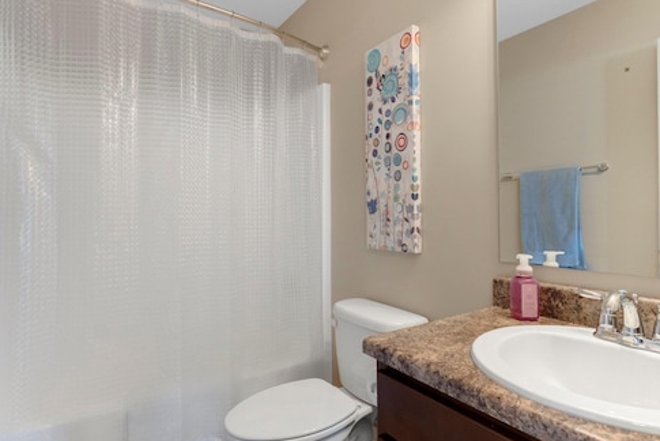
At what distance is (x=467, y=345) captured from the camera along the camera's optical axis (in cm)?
78

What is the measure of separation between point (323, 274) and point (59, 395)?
120 cm

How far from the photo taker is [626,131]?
839mm

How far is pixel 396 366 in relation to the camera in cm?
74

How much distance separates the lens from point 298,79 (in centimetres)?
186

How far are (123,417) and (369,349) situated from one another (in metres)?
1.23

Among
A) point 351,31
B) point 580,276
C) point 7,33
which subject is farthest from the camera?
point 351,31

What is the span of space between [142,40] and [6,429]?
4.97ft

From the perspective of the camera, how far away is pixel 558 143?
0.98 meters

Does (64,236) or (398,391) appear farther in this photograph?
(64,236)

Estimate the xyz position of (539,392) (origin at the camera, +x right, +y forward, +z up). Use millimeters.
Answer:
(327, 550, -267)

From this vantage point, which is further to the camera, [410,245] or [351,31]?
[351,31]

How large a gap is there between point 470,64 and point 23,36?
155 cm

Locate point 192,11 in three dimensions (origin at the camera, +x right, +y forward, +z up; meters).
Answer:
(-0.61, 1.54, 0.93)

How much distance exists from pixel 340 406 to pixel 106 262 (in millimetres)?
1043

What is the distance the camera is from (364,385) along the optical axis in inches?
56.8

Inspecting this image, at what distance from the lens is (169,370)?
151 cm

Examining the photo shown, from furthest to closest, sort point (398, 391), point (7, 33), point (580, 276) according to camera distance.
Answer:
1. point (7, 33)
2. point (580, 276)
3. point (398, 391)

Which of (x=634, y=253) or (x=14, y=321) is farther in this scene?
(x=14, y=321)

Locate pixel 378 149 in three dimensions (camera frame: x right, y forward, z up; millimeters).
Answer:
(218, 1542, 320)

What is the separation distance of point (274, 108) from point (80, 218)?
0.96 m

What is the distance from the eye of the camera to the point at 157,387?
150 cm

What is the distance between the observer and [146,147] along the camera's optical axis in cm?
145
